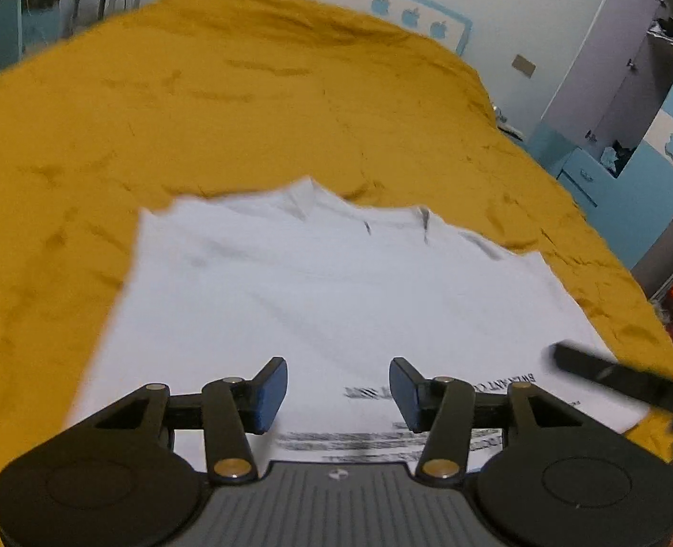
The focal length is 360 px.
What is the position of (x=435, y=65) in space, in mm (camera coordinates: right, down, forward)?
(450, -954, 1377)

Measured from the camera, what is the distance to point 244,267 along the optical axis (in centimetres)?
27.8

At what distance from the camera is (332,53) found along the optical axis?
1198mm

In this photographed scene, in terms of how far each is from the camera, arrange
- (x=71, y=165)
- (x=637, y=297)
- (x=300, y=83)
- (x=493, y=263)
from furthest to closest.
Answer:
(x=300, y=83), (x=637, y=297), (x=493, y=263), (x=71, y=165)

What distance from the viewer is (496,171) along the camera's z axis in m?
0.734

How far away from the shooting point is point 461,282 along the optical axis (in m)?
0.369

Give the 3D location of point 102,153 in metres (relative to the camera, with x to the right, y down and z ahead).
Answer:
(-0.270, -0.138, 0.326)

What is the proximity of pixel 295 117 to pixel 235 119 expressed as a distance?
0.388 feet

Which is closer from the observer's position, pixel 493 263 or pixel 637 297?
pixel 493 263

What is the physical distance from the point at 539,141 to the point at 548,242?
1.912 meters

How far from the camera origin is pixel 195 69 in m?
0.634

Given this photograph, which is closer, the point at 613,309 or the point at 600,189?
the point at 613,309

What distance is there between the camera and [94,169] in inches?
12.02

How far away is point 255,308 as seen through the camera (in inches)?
9.83

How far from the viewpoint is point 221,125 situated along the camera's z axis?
0.457m

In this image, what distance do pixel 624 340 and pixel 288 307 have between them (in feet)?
1.673

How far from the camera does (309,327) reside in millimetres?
253

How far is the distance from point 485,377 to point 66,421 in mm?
301

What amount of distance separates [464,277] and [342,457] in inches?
10.24

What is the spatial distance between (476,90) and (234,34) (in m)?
1.087

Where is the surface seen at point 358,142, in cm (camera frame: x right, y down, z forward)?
(3.6, -21.7, 56.1)

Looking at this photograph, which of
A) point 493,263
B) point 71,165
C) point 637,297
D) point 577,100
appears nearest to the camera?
point 71,165

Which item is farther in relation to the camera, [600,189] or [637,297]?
[600,189]
